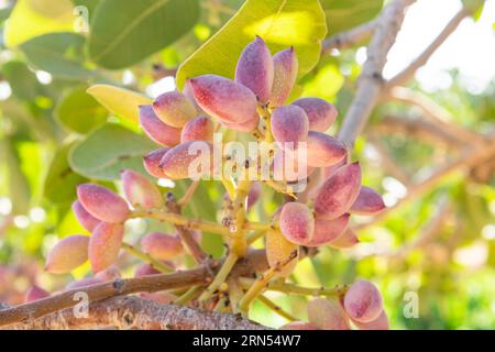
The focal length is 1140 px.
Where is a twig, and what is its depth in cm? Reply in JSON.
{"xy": [139, 317], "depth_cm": 34.0}
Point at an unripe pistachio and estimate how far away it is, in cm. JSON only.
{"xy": [224, 99], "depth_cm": 33.2}
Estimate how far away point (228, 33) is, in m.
0.37
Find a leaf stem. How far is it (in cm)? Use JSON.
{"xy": [147, 259], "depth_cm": 39.5}
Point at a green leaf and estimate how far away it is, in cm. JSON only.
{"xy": [109, 153], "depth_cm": 48.6}
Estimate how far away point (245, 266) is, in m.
0.38
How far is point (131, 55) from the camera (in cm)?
48.9
